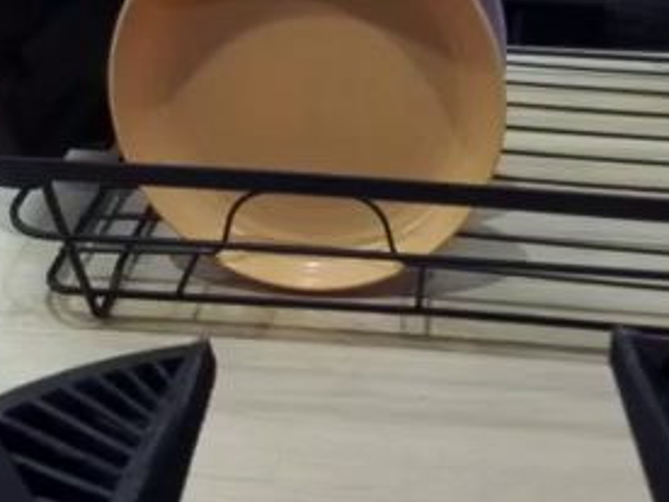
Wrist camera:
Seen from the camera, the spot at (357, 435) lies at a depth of 0.36 meters.
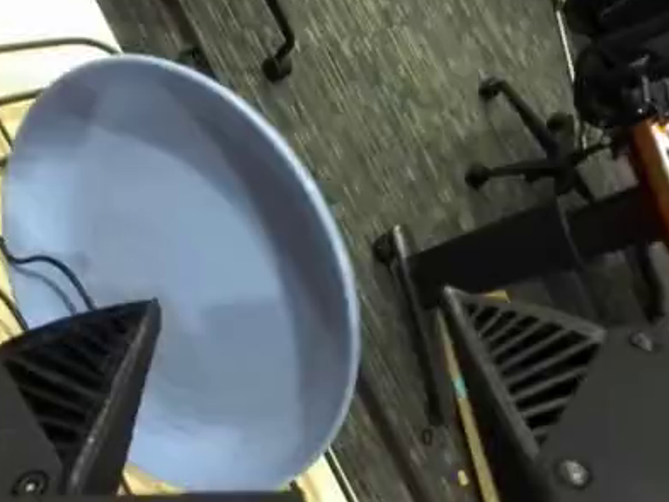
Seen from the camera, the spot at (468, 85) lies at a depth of 2.29 meters.
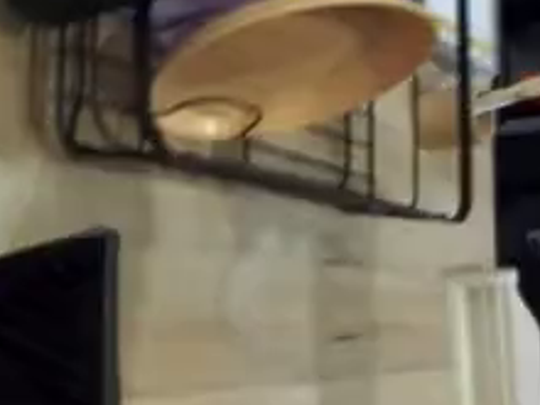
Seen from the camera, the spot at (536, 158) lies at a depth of 2.10 meters.
